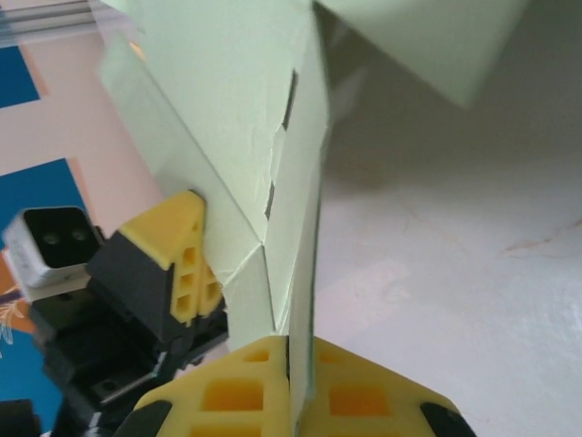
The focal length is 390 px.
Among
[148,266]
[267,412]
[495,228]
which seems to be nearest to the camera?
[267,412]

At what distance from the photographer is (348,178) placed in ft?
0.55

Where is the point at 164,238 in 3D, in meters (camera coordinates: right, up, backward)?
(-0.059, -0.010, -0.183)

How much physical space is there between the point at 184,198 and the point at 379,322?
115 millimetres

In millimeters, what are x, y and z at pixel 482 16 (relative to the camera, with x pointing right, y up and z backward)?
(46, 48, -92)

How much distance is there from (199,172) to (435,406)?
0.17 meters

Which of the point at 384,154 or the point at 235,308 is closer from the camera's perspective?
the point at 384,154

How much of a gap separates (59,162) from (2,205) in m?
0.11

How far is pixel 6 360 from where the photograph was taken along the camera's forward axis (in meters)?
0.60

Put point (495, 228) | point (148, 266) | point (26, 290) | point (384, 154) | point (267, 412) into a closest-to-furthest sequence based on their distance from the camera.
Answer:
point (267, 412), point (495, 228), point (384, 154), point (148, 266), point (26, 290)

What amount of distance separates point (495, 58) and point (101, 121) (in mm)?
736

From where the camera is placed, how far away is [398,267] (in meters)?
0.16

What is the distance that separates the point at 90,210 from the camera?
67.9 centimetres

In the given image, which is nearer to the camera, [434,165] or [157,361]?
[434,165]

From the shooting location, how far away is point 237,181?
18.5cm

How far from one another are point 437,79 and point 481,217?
42 mm

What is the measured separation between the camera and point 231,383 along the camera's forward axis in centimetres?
7.1

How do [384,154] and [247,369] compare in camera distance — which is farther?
[384,154]

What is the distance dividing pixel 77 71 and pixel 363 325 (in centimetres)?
72.3

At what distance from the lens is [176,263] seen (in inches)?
7.13

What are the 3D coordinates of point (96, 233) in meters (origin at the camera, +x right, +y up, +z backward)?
(-0.123, -0.010, -0.246)

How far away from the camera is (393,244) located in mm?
157

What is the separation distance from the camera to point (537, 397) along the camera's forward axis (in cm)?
12.0
